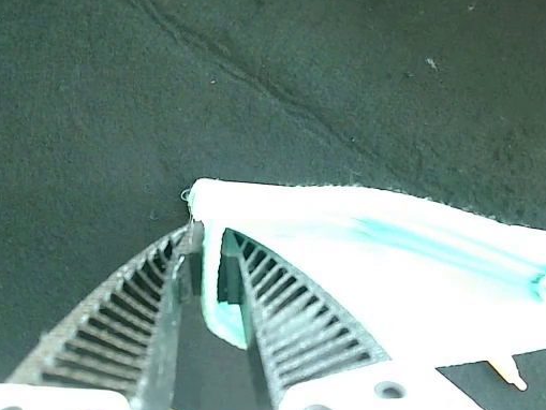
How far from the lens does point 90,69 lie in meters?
0.244

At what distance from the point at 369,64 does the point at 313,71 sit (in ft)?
0.096

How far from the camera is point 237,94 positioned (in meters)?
0.243

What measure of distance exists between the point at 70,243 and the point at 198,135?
0.260 feet

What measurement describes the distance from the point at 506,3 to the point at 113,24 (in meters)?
0.206

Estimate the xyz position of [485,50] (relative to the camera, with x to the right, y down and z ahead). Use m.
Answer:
(0.110, -0.080, 0.249)

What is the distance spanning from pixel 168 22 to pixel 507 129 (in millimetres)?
182

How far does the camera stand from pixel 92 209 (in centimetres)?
23.2

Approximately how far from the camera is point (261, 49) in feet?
0.815

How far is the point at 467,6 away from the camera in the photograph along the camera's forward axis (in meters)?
0.252

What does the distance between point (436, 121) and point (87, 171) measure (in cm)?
17.5

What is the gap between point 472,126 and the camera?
0.243 meters

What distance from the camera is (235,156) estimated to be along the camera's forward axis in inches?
9.31

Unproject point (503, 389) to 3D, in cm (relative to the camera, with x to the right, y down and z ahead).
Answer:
(11.0, 8.8, 23.7)

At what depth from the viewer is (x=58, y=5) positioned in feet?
0.820

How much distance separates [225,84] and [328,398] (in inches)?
7.60

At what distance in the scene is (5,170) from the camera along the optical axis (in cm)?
23.5

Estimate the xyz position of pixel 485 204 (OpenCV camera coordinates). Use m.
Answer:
(0.104, 0.000, 0.238)
